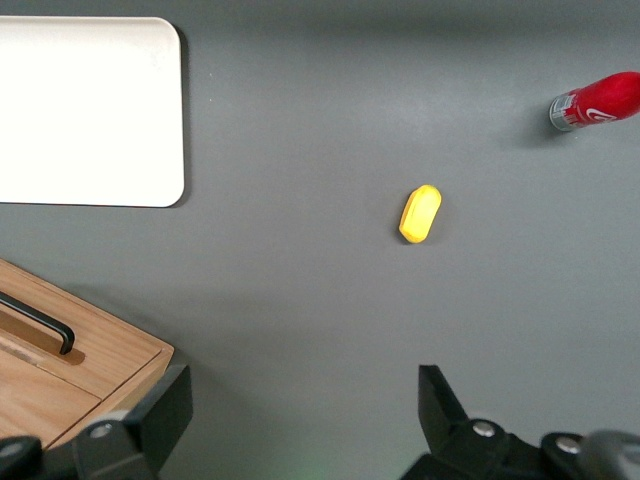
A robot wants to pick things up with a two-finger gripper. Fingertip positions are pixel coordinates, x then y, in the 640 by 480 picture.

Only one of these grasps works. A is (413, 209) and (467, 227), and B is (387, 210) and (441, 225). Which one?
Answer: B

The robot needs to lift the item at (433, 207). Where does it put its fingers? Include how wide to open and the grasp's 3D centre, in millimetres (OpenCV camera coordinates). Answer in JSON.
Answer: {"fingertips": [[397, 205], [436, 219]], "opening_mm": 60, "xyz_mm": [134, -41, 560]}

